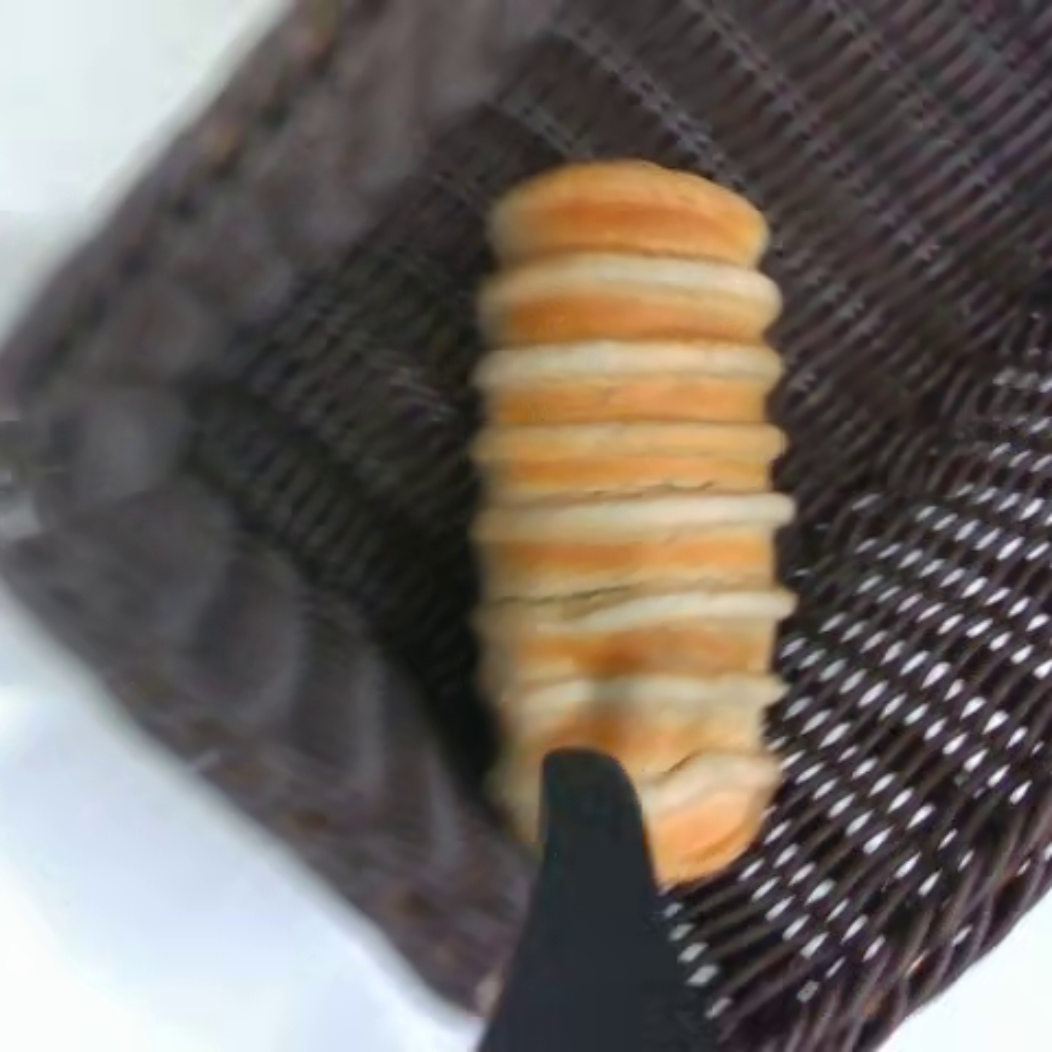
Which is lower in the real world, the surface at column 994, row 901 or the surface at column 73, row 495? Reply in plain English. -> The surface at column 73, row 495 is lower.
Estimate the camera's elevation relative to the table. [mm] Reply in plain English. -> The camera is at 327 millimetres.
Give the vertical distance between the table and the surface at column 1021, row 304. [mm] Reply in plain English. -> Its height is 0 millimetres.
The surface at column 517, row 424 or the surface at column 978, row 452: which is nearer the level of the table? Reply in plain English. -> It's the surface at column 978, row 452.
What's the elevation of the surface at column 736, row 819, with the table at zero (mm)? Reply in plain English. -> It's 83 millimetres up.
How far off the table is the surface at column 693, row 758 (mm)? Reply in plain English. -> Its height is 82 millimetres.
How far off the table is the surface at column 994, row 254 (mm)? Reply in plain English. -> It's 0 millimetres up.
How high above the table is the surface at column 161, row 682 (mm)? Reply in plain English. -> It's 105 millimetres up.
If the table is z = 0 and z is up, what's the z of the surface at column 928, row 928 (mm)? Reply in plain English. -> Its height is 104 millimetres.
